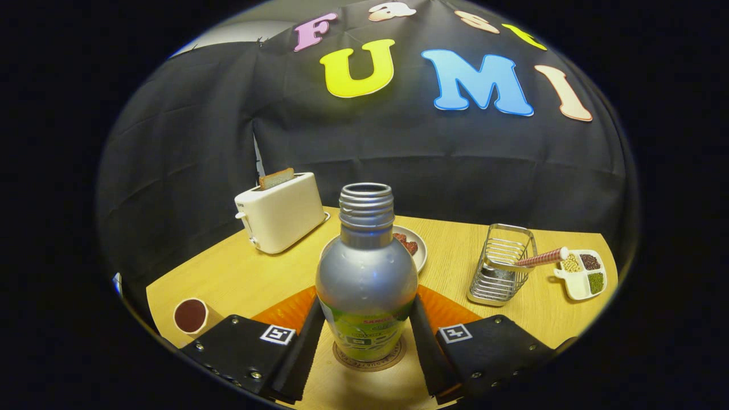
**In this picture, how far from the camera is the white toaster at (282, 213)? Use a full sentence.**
The white toaster at (282, 213) is at a depth of 15.7 inches.

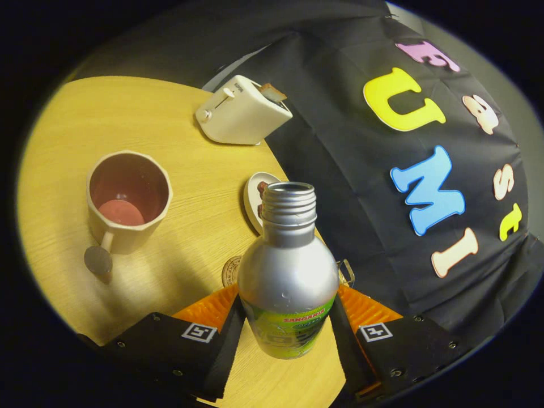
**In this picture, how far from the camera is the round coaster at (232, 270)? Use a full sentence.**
The round coaster at (232, 270) is at a depth of 10.1 inches.

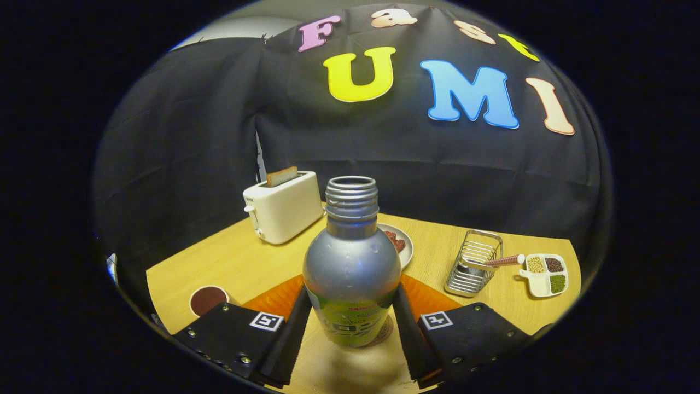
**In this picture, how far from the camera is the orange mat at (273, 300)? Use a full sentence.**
The orange mat at (273, 300) is at a depth of 3.6 inches.

